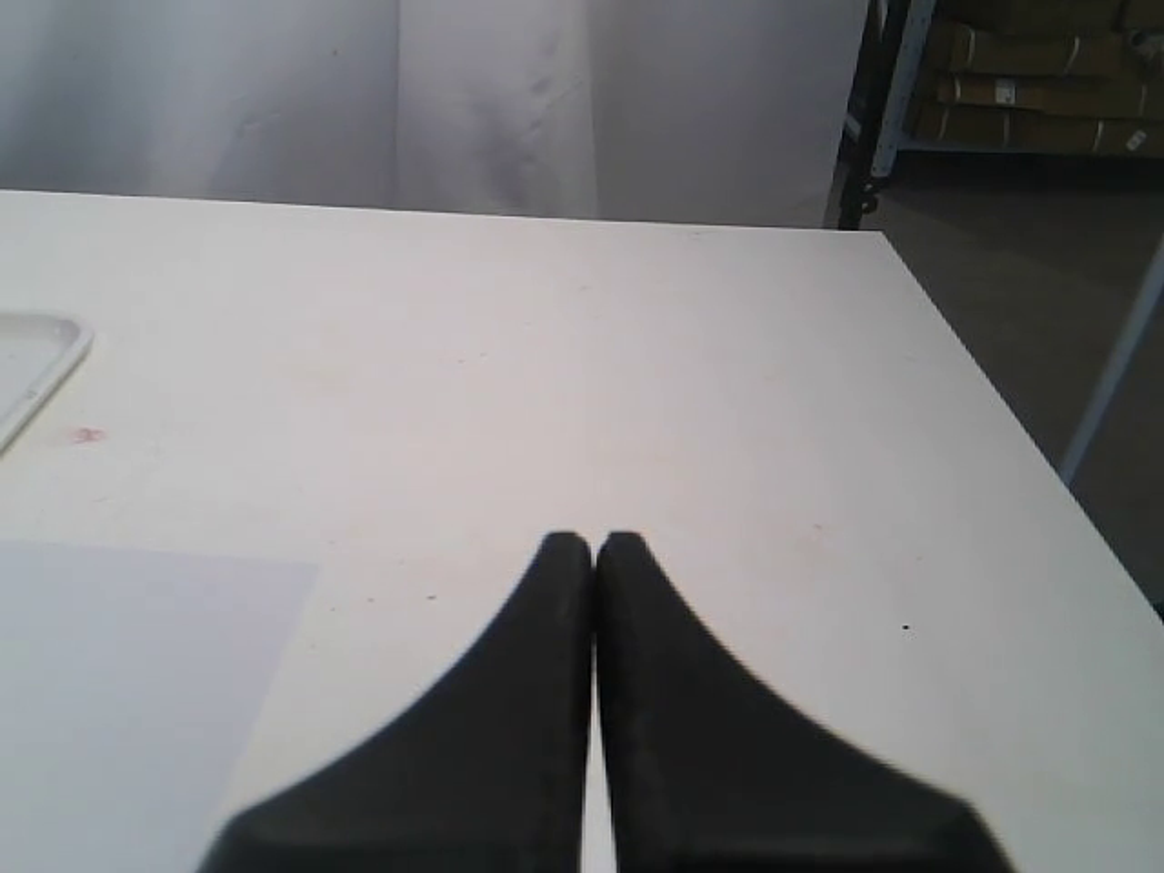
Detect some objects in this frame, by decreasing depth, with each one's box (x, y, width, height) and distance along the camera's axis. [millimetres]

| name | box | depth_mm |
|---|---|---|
| brown cardboard box | [915, 102, 249, 54] | 3294 |
| brown cardboard box | [924, 65, 240, 57] | 3128 |
| brown cardboard box | [926, 20, 198, 58] | 3121 |

